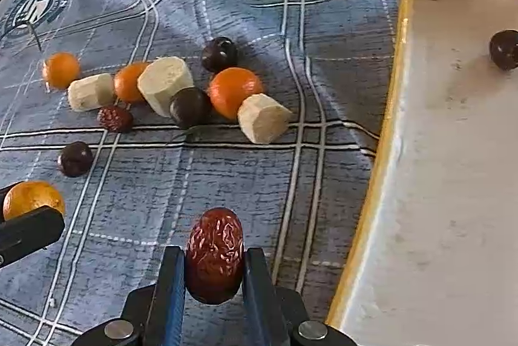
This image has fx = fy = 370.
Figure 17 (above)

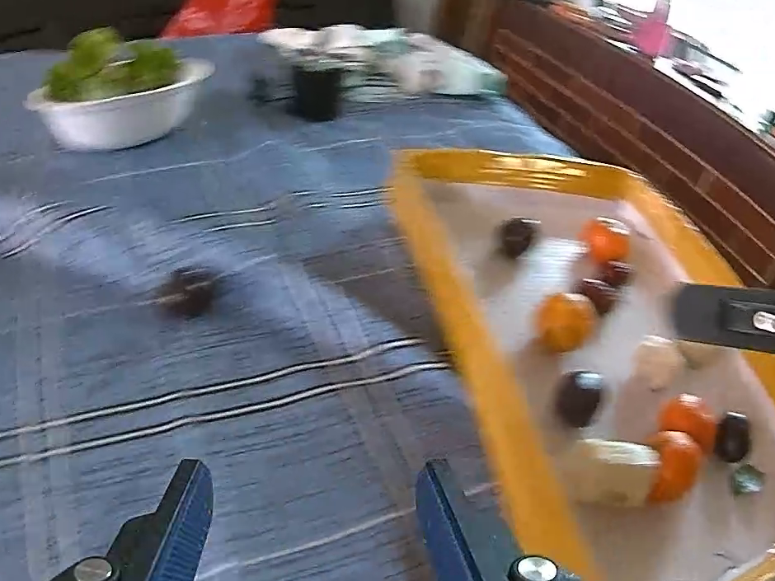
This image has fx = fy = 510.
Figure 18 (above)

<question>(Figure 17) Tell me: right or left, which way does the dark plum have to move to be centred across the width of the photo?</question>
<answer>Left</answer>
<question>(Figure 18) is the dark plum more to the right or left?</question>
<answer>Left</answer>
